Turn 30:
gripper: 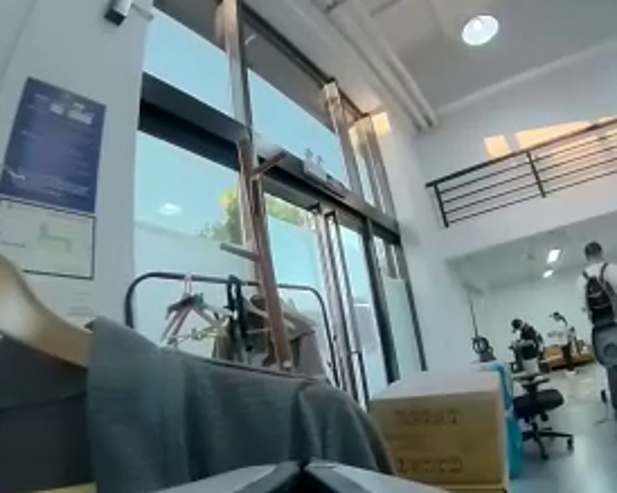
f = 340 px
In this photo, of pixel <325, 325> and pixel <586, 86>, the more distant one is pixel <586, 86>.
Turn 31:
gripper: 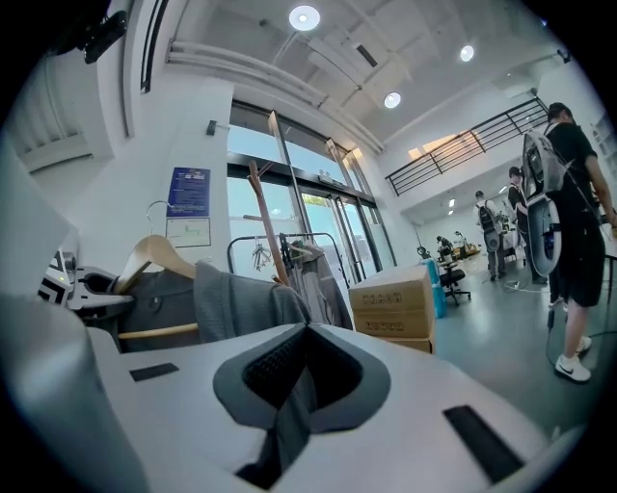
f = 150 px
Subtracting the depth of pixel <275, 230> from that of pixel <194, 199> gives -0.8 metres.
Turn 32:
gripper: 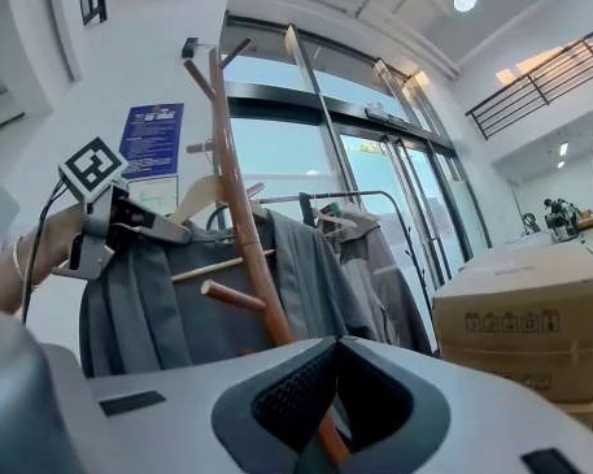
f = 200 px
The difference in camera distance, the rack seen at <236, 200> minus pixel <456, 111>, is -2.3 metres.
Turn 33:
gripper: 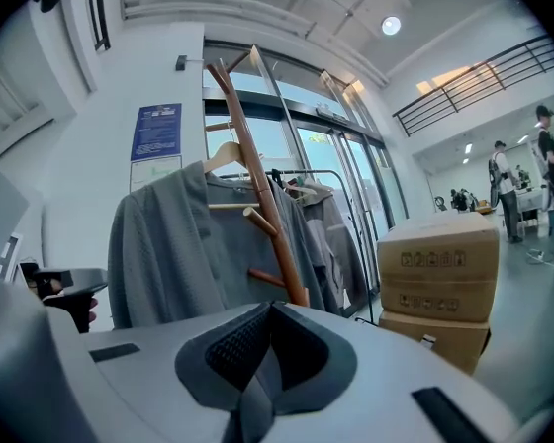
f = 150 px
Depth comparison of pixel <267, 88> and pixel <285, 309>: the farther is pixel <267, 88>.
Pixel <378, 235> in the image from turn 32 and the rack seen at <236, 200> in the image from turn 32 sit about 0.6 metres from each other.
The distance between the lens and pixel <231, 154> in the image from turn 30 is 2.1 metres.
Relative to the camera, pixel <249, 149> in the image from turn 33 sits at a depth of 0.3 metres.
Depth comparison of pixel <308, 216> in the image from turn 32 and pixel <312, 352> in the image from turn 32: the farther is pixel <308, 216> in the image from turn 32.
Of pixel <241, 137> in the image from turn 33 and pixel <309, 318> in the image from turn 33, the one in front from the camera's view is pixel <309, 318> in the image from turn 33.
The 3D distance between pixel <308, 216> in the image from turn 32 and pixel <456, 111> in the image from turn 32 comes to 4.2 metres.
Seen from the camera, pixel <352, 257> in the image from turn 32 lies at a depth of 0.8 metres.
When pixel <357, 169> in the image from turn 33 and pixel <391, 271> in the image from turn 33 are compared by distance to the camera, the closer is pixel <391, 271> in the image from turn 33.
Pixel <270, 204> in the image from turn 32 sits 0.9 metres from the camera.
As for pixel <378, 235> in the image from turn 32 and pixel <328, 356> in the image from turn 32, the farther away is pixel <378, 235> in the image from turn 32.
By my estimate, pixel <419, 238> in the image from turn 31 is 4.6 metres from the camera.
